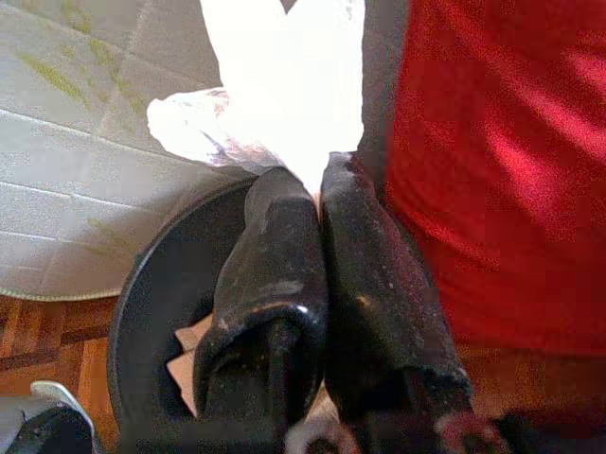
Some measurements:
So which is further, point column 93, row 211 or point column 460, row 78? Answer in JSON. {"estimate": "point column 93, row 211"}
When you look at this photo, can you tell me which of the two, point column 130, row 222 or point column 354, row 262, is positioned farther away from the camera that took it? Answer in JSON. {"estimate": "point column 130, row 222"}
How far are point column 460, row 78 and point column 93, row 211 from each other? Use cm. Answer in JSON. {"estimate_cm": 40.5}
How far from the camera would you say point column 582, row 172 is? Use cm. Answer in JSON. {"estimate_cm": 22.0}
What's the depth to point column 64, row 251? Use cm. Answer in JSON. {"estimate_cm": 50.5}
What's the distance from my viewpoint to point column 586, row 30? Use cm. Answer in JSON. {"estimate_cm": 16.3}
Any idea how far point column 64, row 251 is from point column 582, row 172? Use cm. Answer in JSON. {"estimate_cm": 56.4}
